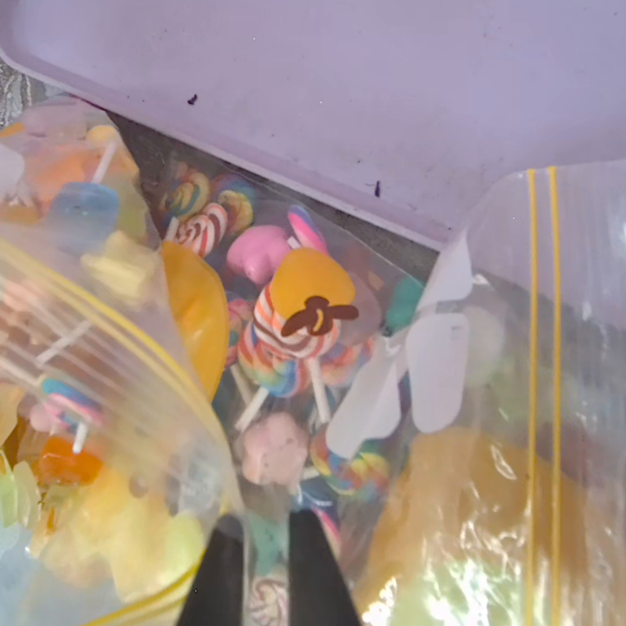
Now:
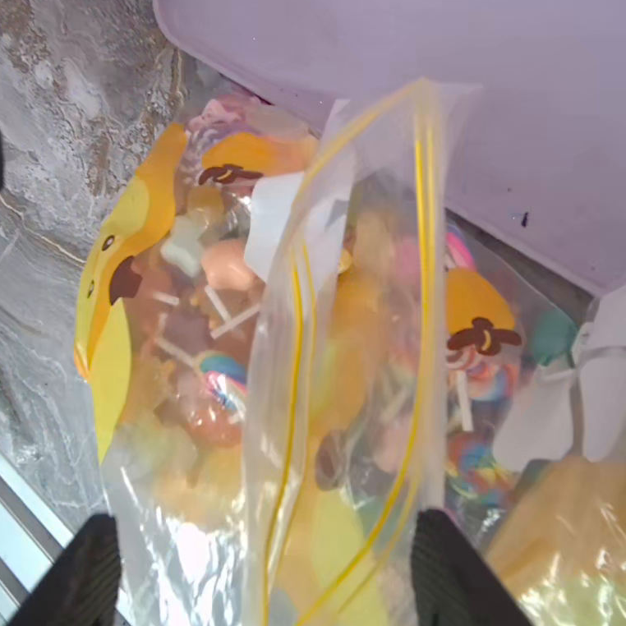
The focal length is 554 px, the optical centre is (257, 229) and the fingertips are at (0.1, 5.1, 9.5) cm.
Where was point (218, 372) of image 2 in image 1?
[57, 396]
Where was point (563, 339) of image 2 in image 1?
[411, 306]
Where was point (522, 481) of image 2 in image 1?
[393, 468]
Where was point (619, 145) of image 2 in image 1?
[456, 96]
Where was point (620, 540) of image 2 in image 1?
[482, 515]
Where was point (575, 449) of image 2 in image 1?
[405, 420]
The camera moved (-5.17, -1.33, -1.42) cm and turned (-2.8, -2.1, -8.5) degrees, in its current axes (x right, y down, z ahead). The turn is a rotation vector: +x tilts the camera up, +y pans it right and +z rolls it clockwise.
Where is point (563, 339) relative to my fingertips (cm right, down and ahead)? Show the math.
Same point in image 1: (411, 306)
Lens distortion: small
Without the rotation = (411, 306) rotated by (2.8, 2.1, 8.5) degrees = (421, 303)
Shift in x = 421 - 563 = -142 px
Pixels from centre = 421 - 257 = 164 px
Depth = (focal length × move right - pixels from centre × move ahead) / shift = (554 × (-5.17) - 164 × (-1.42)) / (-142) = (-2864.18 - (-232.88)) / (-142) = -2631.3 / (-142) = 18.5 cm
Right of the camera ≈ 10.2 cm
Down from the camera ≈ 3.4 cm
Offset = (right, down, depth) - fingertips = (10.2, 3.4, 18.5) - (0.1, 5.1, 9.5) = (10.1, -1.7, 9.0) cm
Between the fingers? no
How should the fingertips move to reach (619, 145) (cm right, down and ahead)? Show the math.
Same point in image 1: (456, 96)
Lens distortion: small
Without the rotation = (456, 96) rotated by (2.8, 2.1, 8.5) degrees = (502, 98)
Shift in x = 502 - 619 = -117 px
Pixels from centre = 502 - 257 = 245 px
Depth = (focal length × move right - pixels from centre × move ahead) / shift = (554 × (-5.17) - 245 × (-1.42)) / (-117) = (-2864.18 - (-347.9)) / (-117) = -2516.28 / (-117) = 21.5 cm
Right of the camera ≈ 14.1 cm
Down from the camera ≈ -3.0 cm
Offset = (right, down, depth) - fingertips = (14.1, -3.0, 21.5) - (0.1, 5.1, 9.5) = (14.0, -8.1, 12.0) cm
Between the fingers? no
